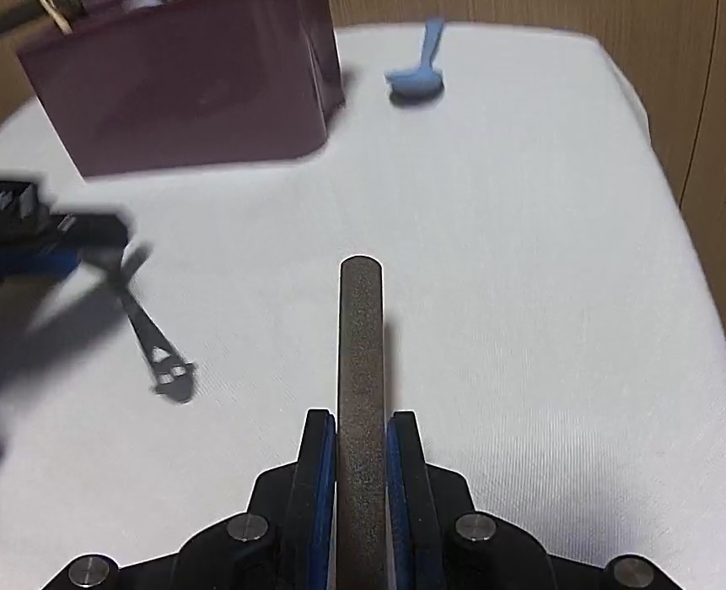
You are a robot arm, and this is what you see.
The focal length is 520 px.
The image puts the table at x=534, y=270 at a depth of 19.3 cm.
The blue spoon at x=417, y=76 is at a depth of 28.9 cm.
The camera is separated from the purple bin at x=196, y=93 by 24.4 cm.
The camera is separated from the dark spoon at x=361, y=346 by 13.5 cm.
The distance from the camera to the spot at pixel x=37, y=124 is 42.0 cm.
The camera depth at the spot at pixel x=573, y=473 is 13.6 cm.
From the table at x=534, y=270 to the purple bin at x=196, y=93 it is 18.6 cm.
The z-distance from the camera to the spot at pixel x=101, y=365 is 19.2 cm.
